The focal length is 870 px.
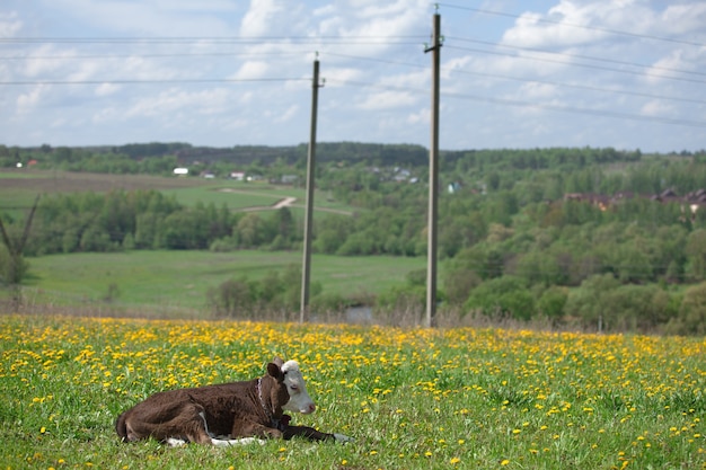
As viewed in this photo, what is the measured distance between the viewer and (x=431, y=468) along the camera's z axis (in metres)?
7.72

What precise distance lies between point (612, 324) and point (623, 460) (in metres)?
36.8

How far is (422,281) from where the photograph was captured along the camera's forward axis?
75.4 m

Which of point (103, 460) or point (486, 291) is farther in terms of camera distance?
point (486, 291)

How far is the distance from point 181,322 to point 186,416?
40.8 feet

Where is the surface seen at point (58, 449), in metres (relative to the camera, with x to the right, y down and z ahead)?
(-2.76, 2.01, 8.14)

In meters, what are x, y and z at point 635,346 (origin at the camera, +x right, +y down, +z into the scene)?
(5.69, 2.25, 17.52)

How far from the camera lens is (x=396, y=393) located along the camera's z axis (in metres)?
11.1

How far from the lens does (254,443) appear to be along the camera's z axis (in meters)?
8.35

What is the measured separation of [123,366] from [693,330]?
4591 cm

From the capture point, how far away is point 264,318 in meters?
25.8

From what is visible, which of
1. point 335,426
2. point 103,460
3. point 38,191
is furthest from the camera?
point 38,191

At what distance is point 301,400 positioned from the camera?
345 inches

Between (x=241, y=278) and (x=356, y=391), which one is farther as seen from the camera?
(x=241, y=278)

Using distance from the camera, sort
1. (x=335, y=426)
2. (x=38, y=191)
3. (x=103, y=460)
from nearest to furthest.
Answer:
1. (x=103, y=460)
2. (x=335, y=426)
3. (x=38, y=191)

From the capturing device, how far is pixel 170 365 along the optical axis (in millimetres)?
12195

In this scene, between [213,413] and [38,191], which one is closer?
[213,413]

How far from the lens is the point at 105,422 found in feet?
30.1

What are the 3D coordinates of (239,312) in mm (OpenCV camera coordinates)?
(-3639, 2498, 27906)

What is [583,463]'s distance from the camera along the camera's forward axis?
8008 mm

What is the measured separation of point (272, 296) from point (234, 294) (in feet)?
12.3

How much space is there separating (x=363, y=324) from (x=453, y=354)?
747 cm

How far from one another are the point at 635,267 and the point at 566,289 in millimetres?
6892
